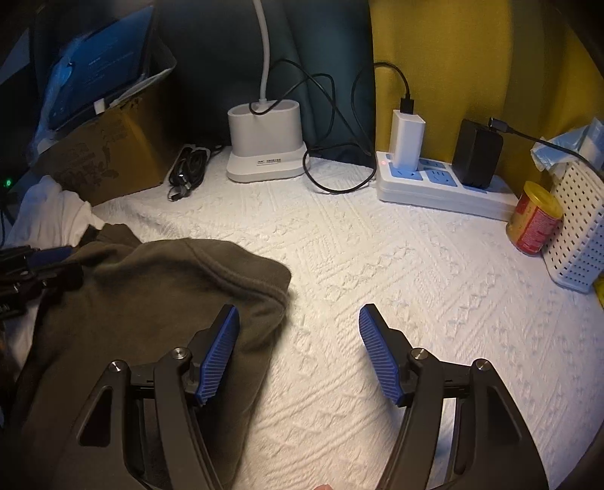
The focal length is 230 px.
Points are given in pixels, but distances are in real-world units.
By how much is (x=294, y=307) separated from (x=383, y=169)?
163mm

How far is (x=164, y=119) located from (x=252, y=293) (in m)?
0.308

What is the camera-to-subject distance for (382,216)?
208mm

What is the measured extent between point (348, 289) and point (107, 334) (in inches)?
7.13

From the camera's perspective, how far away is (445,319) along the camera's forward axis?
0.436ft

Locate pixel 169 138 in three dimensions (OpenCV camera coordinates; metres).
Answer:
(-0.197, -0.166, 0.290)

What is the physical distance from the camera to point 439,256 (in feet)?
0.558

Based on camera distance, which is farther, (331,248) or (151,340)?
(331,248)

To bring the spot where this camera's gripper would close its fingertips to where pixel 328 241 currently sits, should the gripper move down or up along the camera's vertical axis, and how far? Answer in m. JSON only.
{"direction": "up", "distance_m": 0.041}

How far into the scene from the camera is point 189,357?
0.230 feet

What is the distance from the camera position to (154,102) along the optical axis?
22.9 centimetres

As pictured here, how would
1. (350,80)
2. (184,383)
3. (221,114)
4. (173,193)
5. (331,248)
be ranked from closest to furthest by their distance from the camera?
(184,383) → (331,248) → (350,80) → (173,193) → (221,114)

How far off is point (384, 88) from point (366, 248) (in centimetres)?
17.5

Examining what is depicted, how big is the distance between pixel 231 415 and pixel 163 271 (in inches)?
4.10

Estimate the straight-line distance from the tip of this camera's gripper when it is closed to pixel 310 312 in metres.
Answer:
0.021

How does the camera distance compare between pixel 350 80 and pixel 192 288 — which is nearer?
pixel 192 288

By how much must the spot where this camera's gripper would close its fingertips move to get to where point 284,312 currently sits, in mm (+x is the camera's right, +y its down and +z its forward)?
(-9, 1, 1)

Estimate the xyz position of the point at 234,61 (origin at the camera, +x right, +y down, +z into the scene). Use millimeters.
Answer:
(-80, -231, 213)

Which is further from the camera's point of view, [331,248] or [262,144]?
[262,144]

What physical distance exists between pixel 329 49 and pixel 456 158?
0.186 metres

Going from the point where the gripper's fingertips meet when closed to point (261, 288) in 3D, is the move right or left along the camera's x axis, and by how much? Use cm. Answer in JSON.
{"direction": "left", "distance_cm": 2.2}

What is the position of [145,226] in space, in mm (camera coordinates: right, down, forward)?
(-168, -22, 215)

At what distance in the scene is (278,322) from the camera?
0.126 metres

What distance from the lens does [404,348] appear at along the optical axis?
7.9cm

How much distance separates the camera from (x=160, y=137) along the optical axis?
262mm

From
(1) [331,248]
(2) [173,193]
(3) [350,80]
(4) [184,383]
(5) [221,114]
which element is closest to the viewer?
(4) [184,383]

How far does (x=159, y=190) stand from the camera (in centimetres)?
26.6
